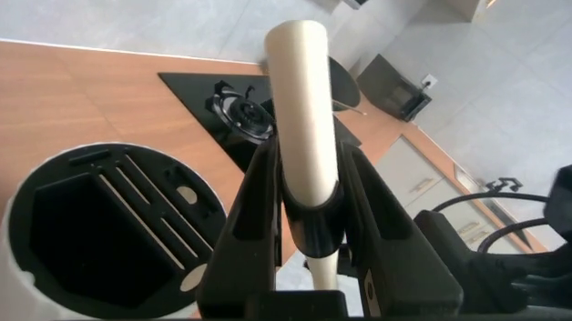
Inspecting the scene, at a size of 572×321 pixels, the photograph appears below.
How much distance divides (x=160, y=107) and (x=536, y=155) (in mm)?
1881

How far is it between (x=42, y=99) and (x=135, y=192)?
0.35 metres

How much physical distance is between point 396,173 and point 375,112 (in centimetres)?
37.6

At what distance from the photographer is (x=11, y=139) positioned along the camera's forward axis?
37.0cm

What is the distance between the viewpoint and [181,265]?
21.0 centimetres

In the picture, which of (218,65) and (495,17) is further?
(495,17)

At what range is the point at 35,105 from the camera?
0.42 meters

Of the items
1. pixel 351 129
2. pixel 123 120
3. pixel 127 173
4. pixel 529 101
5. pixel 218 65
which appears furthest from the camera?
pixel 529 101

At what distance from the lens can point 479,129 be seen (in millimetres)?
1681

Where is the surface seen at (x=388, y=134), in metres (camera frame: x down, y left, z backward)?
(-0.130, -0.504, -1.443)

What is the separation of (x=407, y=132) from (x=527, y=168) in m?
0.68

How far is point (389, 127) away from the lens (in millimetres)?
1540

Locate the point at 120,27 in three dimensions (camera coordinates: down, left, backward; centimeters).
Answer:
(-27.7, 34.3, -61.3)

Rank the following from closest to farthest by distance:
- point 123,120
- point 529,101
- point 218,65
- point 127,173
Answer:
point 127,173, point 123,120, point 218,65, point 529,101

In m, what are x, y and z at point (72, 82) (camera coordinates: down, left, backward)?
(-0.134, 0.365, -0.502)

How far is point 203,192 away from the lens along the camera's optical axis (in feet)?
0.83

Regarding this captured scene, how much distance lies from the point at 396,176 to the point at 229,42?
1.23 metres

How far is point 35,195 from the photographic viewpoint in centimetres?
17.1

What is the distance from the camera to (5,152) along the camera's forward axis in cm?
35.5

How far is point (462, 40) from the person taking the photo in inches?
65.32

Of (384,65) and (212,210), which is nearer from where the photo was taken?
(212,210)

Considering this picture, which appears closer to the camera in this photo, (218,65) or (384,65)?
(218,65)

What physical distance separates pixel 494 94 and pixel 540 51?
0.895 ft
